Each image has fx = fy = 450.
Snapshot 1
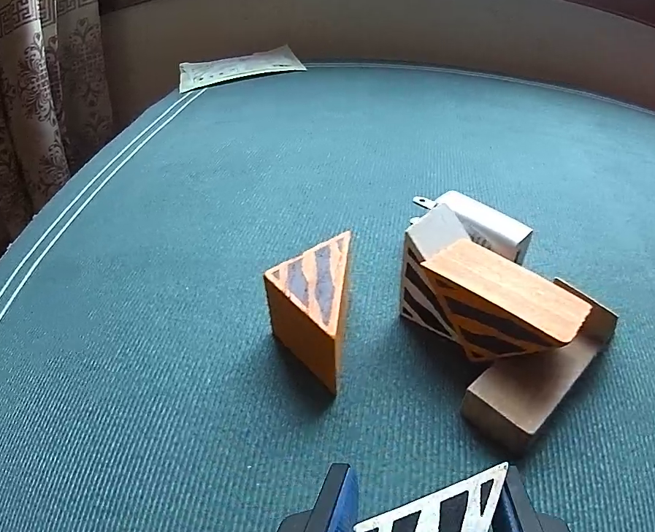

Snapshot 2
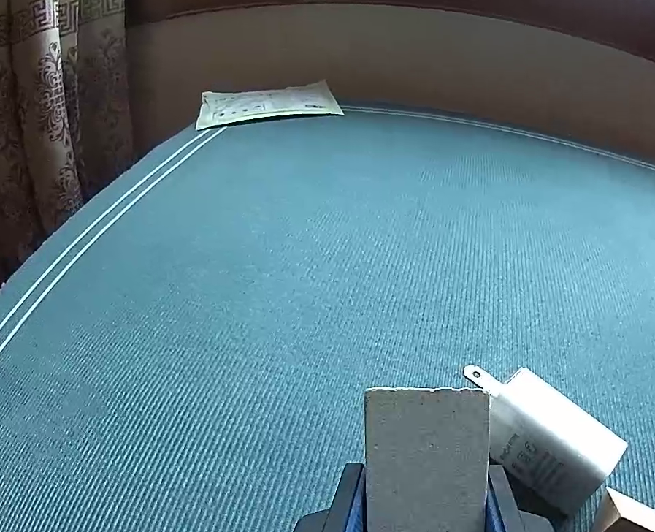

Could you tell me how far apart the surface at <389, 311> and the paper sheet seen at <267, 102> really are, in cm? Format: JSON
{"estimate_cm": 33.5}
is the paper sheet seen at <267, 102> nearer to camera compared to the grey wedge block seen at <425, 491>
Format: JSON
{"estimate": false}
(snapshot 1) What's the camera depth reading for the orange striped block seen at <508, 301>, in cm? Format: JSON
{"estimate_cm": 13.9}
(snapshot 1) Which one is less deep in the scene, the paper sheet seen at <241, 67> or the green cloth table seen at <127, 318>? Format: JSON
{"estimate": "green cloth table"}
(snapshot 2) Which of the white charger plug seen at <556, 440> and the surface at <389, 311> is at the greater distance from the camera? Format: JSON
{"estimate": "surface at <389, 311>"}
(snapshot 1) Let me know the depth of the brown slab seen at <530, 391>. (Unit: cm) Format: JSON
{"estimate_cm": 13.3}
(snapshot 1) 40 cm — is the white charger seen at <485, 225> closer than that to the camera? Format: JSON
{"estimate": true}
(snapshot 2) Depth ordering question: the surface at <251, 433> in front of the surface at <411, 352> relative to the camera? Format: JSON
{"estimate": true}
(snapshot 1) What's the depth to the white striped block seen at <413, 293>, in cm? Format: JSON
{"estimate_cm": 17.1}
